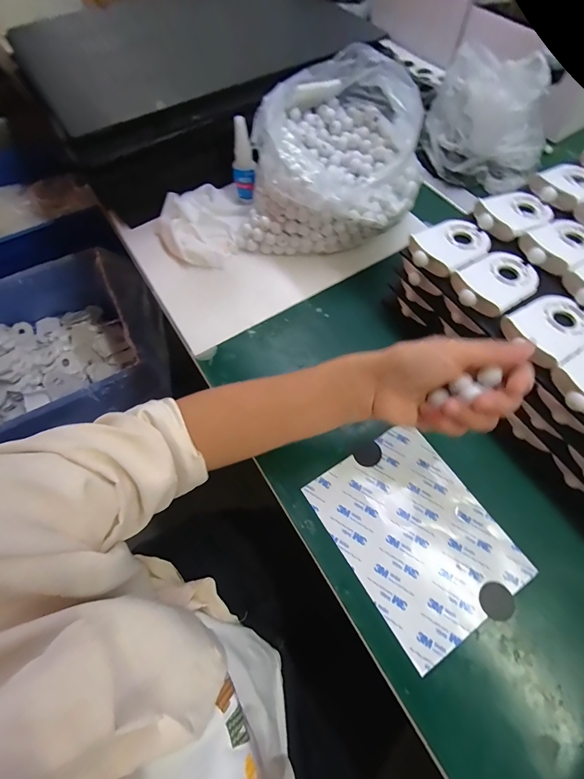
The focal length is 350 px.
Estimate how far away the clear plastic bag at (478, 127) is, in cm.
51.2
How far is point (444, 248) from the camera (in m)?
0.354
